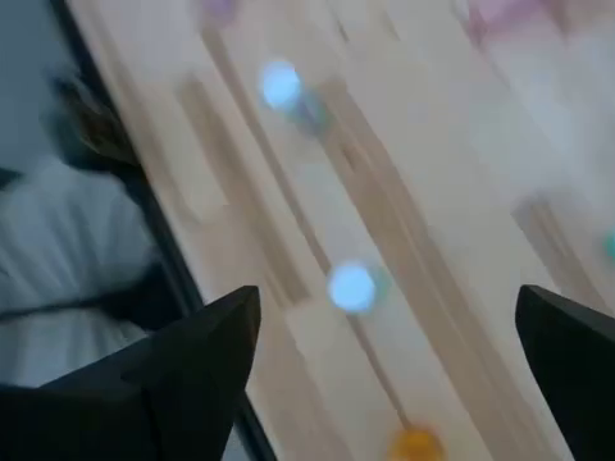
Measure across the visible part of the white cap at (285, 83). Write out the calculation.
True size: about 2.7 cm
Edges: (260, 89), (300, 81)
Size in the image = sqrt((300 - 260)^2 + (89 - 81)^2) = 41 px
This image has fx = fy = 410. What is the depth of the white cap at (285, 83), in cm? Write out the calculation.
Depth = focal length * true size / size in the image = 410 * 2.7 / 41 = 27.0 cm
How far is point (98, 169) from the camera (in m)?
0.33
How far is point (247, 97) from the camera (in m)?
0.33
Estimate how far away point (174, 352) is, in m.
0.07
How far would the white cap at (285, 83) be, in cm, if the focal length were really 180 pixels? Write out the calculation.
Depth = focal length * true size / size in the image = 180 * 2.7 / 41 = 11.9 cm
